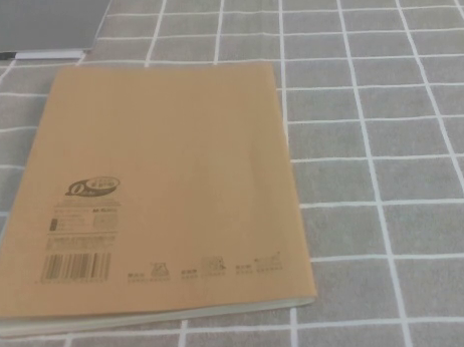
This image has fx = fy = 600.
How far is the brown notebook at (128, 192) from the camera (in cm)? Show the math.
True span ≈ 15.3 cm
Edge pixels: (13, 206), (292, 174)
Span in the image = √((292 − 13)² + (206 − 174)²) = 281 px
Depth = focal length × true span / span in the image = 600 × 15.3 / 281 = 32.7 cm
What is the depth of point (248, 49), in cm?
47.3
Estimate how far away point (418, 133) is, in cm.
38.4
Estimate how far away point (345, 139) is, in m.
0.383
